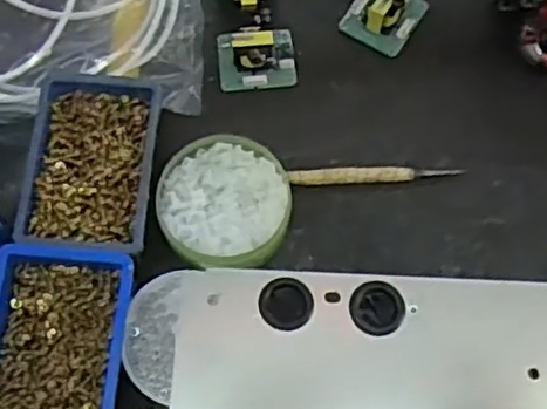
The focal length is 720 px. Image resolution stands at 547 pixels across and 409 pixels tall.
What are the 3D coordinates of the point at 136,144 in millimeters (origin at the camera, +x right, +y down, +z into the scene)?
(-105, -46, 550)

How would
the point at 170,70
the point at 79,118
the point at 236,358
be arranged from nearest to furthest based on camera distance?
the point at 236,358, the point at 79,118, the point at 170,70

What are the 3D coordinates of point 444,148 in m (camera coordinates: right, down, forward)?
(0.138, -0.046, 0.598)

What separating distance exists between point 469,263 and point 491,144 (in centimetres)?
10.4

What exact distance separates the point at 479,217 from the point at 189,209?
0.745 ft

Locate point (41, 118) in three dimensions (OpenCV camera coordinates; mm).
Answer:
(-178, -66, 544)

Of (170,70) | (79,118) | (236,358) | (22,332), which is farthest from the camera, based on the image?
(170,70)

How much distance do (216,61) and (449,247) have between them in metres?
0.250

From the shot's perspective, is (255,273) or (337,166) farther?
(337,166)

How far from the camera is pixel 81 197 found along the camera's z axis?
1.745 feet

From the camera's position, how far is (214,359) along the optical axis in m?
0.391

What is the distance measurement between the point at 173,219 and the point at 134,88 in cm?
11.0

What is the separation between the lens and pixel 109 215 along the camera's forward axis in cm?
52.9

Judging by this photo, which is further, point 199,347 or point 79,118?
point 79,118

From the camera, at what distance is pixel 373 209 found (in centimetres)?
58.1

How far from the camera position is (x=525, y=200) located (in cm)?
59.2

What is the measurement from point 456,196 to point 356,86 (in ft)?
0.411

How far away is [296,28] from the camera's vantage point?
641mm

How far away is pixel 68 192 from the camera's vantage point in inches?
20.96

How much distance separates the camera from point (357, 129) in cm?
60.6

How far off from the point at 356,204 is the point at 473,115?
0.127m

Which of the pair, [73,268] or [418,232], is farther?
[418,232]

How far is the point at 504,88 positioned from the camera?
0.623m
